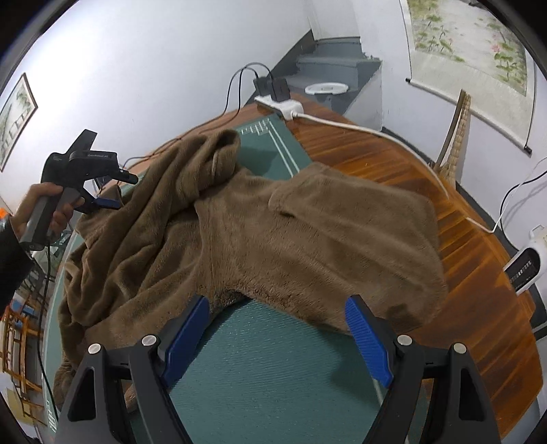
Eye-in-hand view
[request] Straight-line distance, the mat near (267, 362) to the white power strip near (279, 104)?
[reply] 22.5 inches
[request] How far back is the garment near (274, 232) relative to pixel (266, 281), as seen by the camera?
[reply] 1.8 inches
[request] From the camera's point of view, is pixel (351, 283) more than 3 inches away?
[reply] Yes
[request] what depth is the white power strip near (279, 104) at
[reply] 19.1 inches
[request] Distance, pixel (108, 160) to the garment near (274, 232)?
[reply] 11.0 inches
[request] Camera-to-mat near (267, 362) range?
[reply] 6.4 inches
